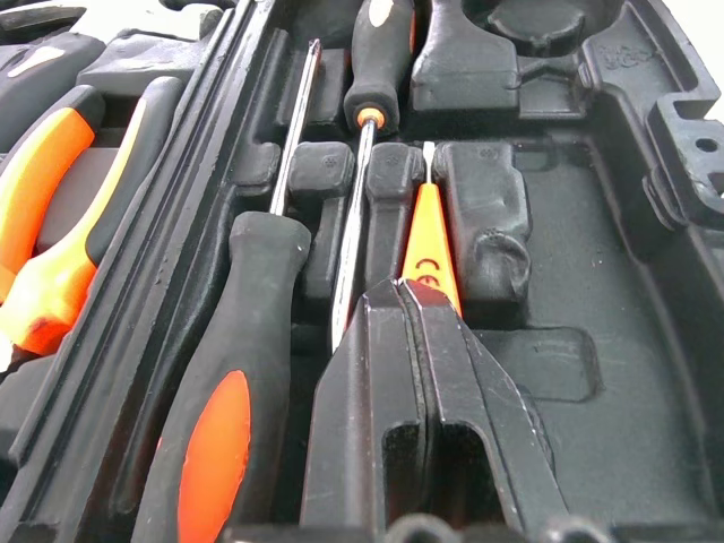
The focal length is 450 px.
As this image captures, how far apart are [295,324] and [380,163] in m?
0.05

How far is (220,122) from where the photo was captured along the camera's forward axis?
139 mm

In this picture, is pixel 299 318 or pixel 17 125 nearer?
pixel 299 318

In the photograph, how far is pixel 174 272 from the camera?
0.11 metres

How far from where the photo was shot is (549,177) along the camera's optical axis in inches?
5.51

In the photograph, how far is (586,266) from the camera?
0.12m

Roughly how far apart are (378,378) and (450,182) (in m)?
0.07

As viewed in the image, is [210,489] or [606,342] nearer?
[210,489]

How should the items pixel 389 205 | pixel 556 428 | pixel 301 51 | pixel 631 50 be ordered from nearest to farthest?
1. pixel 556 428
2. pixel 389 205
3. pixel 631 50
4. pixel 301 51

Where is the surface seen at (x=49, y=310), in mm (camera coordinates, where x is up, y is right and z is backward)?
(-9, -78, -110)

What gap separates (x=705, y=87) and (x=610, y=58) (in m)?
0.03

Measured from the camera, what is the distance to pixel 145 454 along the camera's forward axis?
91 millimetres

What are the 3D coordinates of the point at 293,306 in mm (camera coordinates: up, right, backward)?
(-8, -17, -114)

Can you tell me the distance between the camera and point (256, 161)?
136 millimetres

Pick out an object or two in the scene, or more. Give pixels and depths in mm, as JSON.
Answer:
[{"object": "small all-orange screwdriver", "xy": [430, 248], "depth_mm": 113}]

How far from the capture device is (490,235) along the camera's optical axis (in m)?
0.11

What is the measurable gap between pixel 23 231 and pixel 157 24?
11.3 centimetres

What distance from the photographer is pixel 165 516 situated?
7.9cm
